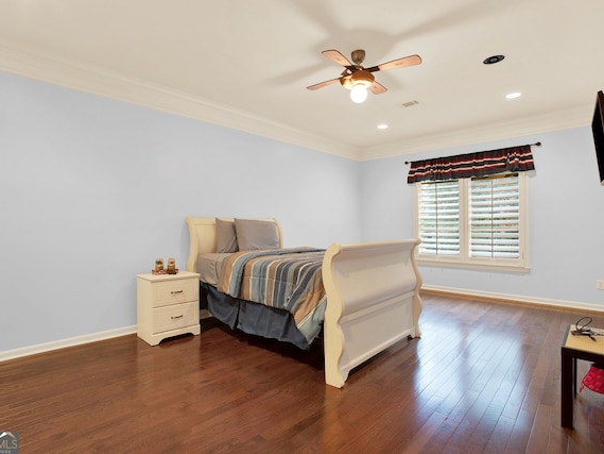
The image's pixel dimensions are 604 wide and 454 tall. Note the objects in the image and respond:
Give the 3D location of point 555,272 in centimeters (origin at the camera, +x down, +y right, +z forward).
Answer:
(60, 334, 447)

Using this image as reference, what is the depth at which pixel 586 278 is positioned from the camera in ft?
14.0

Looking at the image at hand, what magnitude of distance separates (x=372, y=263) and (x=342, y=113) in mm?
2485

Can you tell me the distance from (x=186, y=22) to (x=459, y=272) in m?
4.89

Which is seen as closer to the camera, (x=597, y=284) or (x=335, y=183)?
(x=597, y=284)

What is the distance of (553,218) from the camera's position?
4.47 m

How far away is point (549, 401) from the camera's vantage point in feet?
6.89

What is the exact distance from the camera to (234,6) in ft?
7.26

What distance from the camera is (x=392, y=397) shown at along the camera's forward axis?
213 cm

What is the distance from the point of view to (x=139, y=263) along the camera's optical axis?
132 inches

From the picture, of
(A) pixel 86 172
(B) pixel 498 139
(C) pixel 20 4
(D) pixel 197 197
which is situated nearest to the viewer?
(C) pixel 20 4

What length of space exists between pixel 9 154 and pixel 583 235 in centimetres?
623

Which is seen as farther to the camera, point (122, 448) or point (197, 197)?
point (197, 197)

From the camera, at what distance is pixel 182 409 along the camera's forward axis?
1.94 m

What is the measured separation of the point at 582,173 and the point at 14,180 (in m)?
6.15

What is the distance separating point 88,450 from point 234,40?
281 cm

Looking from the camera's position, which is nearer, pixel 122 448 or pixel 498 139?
pixel 122 448

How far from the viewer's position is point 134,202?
3.33 m

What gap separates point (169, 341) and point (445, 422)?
2.40 meters

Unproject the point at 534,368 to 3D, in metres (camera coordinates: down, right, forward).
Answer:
(1.08, 1.77, 2.57)

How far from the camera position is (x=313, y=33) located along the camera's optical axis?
2.52 meters

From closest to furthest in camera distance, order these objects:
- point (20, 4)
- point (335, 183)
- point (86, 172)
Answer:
point (20, 4)
point (86, 172)
point (335, 183)

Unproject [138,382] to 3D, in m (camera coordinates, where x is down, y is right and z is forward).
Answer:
(1.09, -1.15, 2.28)
